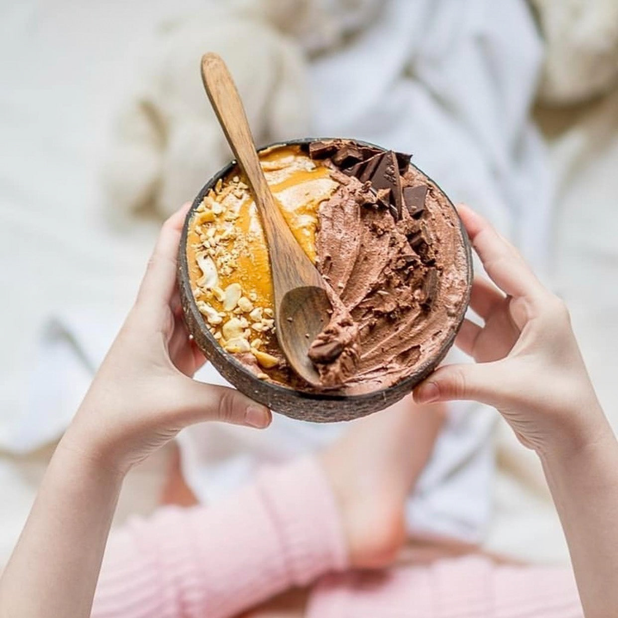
Q: How long is the wooden spoon at its longest point? [centimetres]
A: Approximately 15.8 centimetres.
Q: Find the distance between the dark chocolate shard @ [389, 180] and the camera. [centimetres]
A: 59.1 centimetres, roughly.
Q: Determine the length of the dark chocolate shard @ [389, 180]. [centimetres]
A: Somewhere around 3.2 centimetres.
